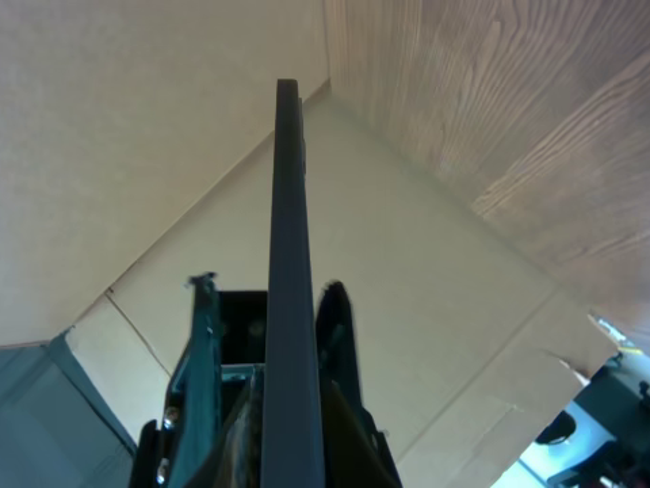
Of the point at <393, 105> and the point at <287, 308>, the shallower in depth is the point at <287, 308>.
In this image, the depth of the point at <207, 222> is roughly 89.5 cm.
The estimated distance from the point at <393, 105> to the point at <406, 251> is 28.9 cm.
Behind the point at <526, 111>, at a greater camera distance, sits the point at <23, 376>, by 224.7 cm.
